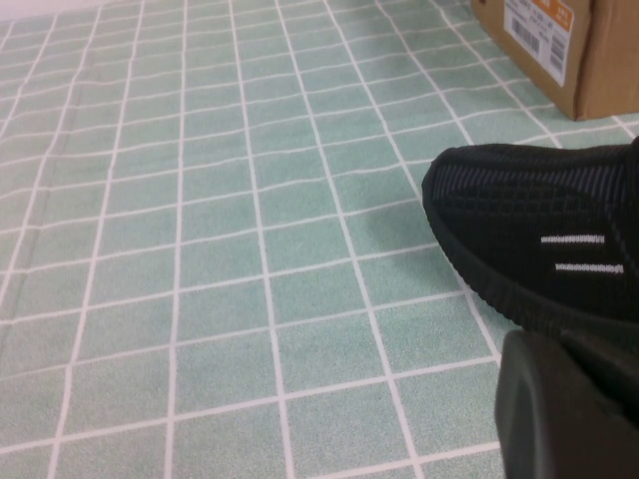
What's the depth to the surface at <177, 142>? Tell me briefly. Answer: Close to 429mm.
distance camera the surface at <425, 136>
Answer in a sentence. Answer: The surface at <425, 136> sits about 402mm away.
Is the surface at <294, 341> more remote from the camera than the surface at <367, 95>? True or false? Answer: False
